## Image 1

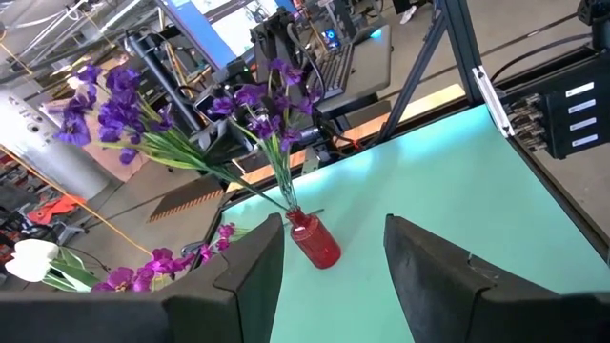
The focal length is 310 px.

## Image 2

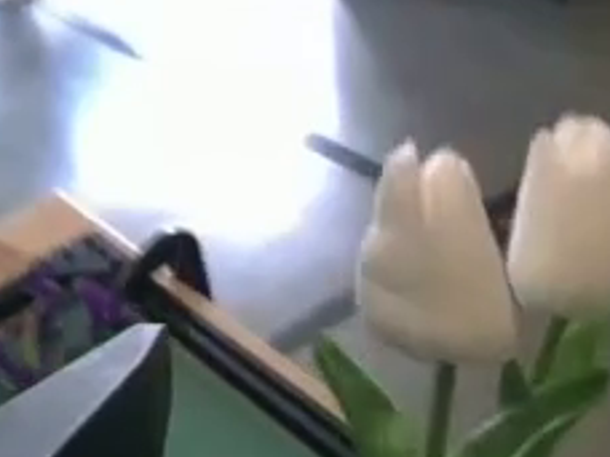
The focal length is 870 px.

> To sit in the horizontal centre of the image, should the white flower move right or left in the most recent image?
Left.
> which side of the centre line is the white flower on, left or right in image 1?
Left.
